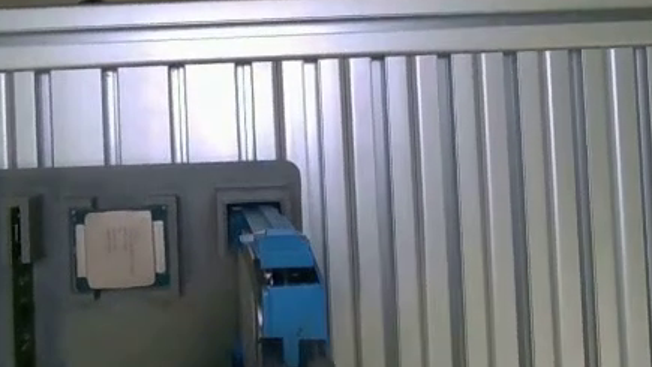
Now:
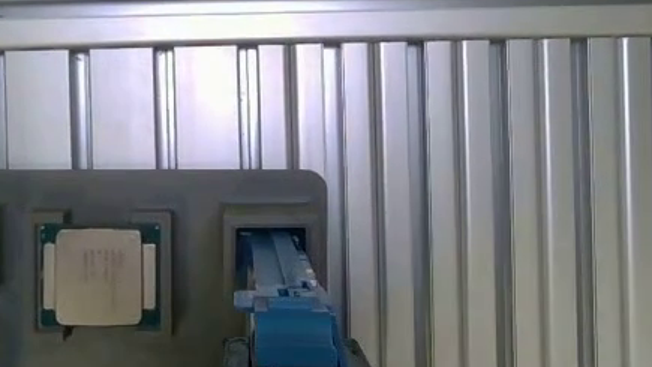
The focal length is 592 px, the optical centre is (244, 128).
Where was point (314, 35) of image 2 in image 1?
[295, 53]
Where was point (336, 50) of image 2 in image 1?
[314, 64]
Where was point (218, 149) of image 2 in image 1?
[221, 145]
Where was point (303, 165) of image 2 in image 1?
[289, 159]
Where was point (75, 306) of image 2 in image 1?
[102, 273]
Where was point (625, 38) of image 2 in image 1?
[551, 52]
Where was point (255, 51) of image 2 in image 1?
[249, 67]
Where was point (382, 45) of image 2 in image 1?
[351, 60]
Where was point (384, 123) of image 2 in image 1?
[354, 124]
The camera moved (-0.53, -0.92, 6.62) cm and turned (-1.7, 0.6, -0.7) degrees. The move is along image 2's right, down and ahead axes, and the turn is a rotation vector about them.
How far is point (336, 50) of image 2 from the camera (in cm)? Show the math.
In image 1: (314, 64)
Lens distortion: small
Without the rotation = (314, 64) rotated by (1.7, -0.6, 0.7) degrees = (309, 47)
Parallax in x = 309 - 336 = -27 px
Pixels from centre = 309 - 244 = 65 px
Depth = (focal length * move right - pixels from centre * move ahead) / parallax = (592 * (-0.53) - 65 * 6.62) / (-27) = (-313.76 - 430.3) / (-27) = -744.06 / (-27) = 27.6 cm
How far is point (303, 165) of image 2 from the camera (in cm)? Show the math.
In image 1: (289, 159)
Lens distortion: small
Without the rotation = (289, 159) rotated by (1.7, -0.6, 0.7) degrees = (282, 142)
Parallax in y = 142 - 165 = -23 px
Pixels from centre = 142 - 128 = 14 px
Depth = (focal length * move down - pixels from centre * move ahead) / parallax = (592 * (-0.92) - 14 * 6.62) / (-23) = (-544.64 - 92.68) / (-23) = -637.32 / (-23) = 27.7 cm
